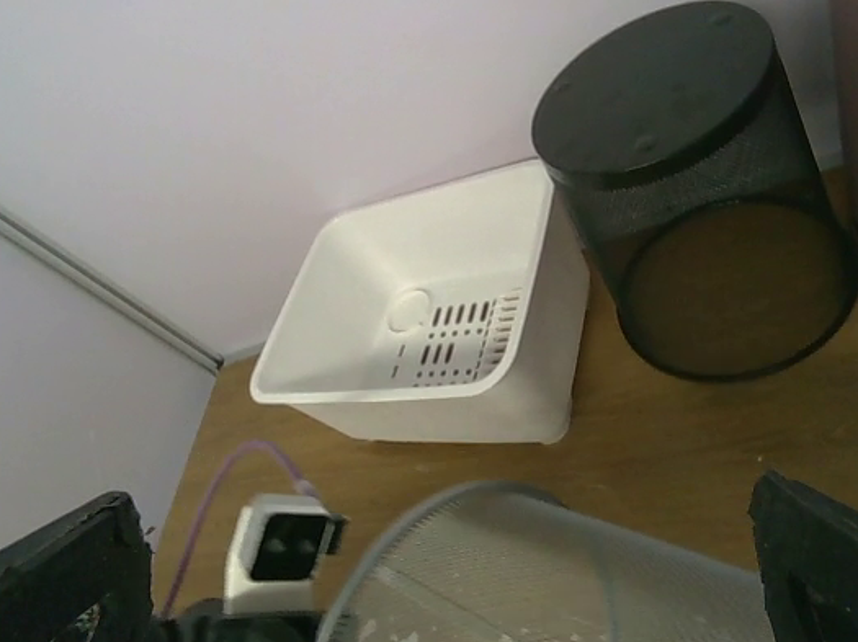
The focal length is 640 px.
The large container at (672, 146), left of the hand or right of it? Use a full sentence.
Aligning the TCP with the large container at (672, 146) requires a shift to the right.

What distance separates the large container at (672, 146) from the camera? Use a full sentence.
From where the picture was taken, the large container at (672, 146) is about 42.9 cm away.

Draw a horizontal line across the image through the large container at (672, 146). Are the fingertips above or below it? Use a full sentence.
The fingertips appear below the large container at (672, 146) in the image.

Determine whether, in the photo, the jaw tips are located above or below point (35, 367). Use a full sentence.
The jaw tips appear below point (35, 367) in the photo.

